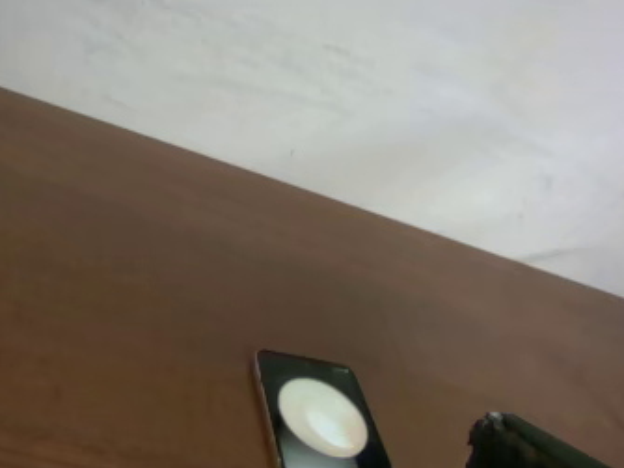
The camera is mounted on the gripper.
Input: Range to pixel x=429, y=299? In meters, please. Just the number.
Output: 0.566
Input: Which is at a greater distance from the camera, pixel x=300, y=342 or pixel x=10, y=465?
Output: pixel x=300, y=342
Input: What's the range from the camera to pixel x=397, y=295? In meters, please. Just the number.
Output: 0.546
